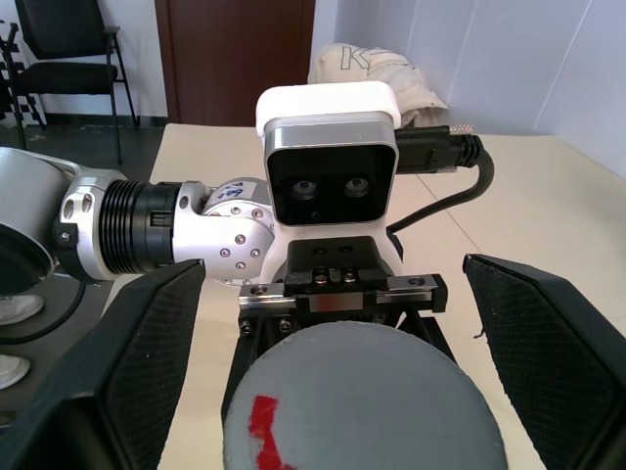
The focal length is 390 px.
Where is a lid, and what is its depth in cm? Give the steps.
Position in the image: (364, 403)
Endpoints: (234, 396), (482, 396)
Apparent size = 482 − 234 = 248 px
Actual size ≈ 4.7 cm
Depth = focal length × actual size ÷ apparent size = 390 × 4.7 ÷ 248 = 7.4 cm
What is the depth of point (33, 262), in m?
0.210
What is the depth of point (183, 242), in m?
0.211
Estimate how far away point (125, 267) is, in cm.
22.3
